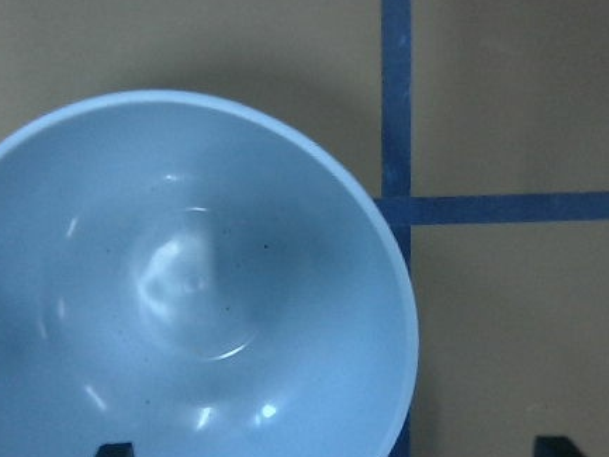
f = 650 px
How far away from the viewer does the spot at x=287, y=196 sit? About 19.9 cm.
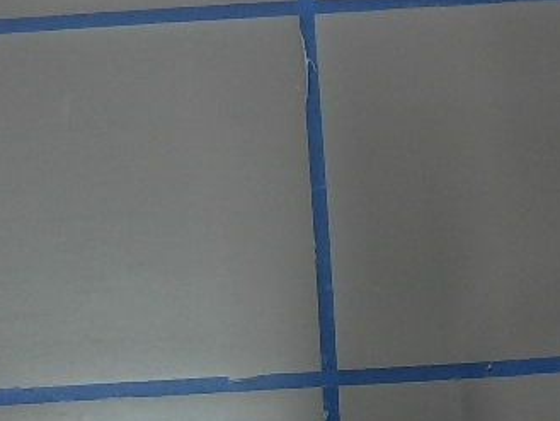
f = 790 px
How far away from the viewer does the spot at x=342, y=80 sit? About 51.5 cm.
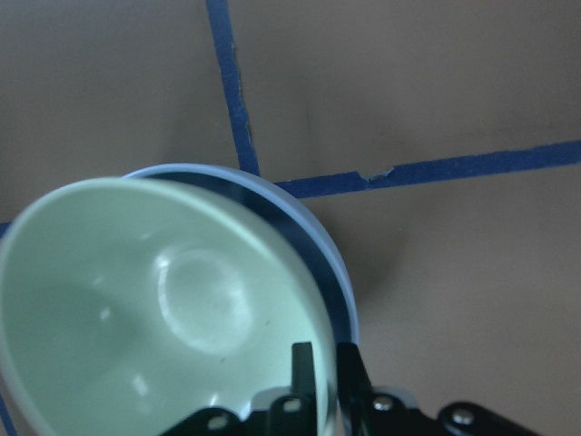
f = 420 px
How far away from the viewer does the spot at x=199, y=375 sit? About 21.3 cm.
